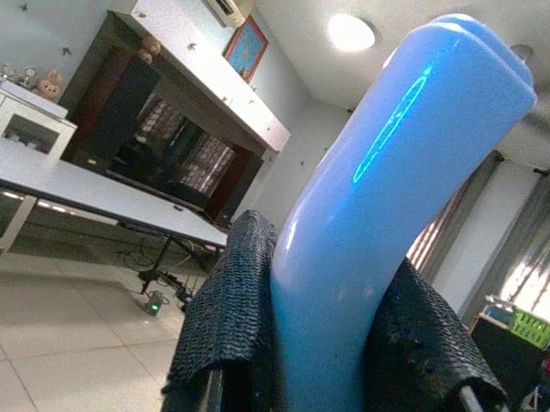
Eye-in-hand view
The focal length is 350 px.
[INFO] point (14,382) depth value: 41.5 in
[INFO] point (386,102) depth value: 2.7 in
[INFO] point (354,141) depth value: 2.7 in
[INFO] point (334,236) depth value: 2.5 in
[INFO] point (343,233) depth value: 2.5 in
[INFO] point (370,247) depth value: 2.5 in
